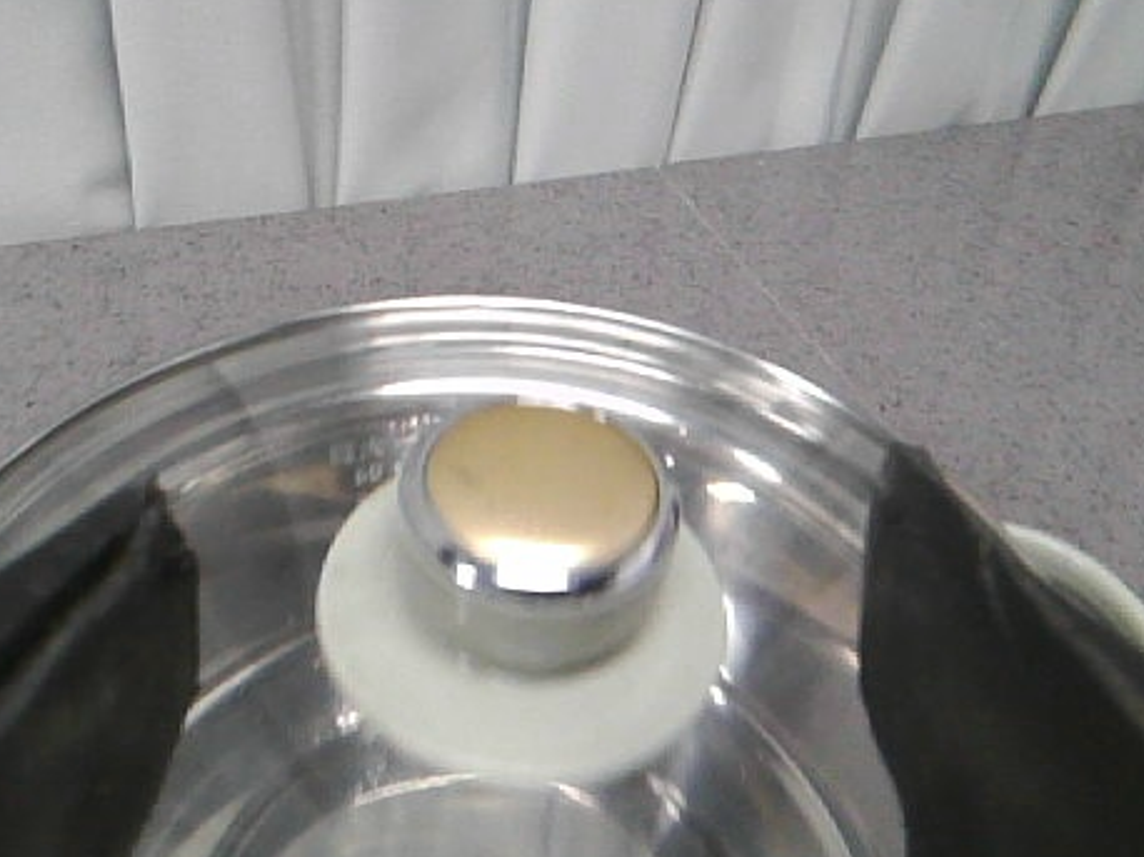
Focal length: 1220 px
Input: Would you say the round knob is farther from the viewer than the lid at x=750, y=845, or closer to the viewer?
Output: closer
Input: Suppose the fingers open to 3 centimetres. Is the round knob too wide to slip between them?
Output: yes
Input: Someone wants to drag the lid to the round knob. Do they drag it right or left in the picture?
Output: left
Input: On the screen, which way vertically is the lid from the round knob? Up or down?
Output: down
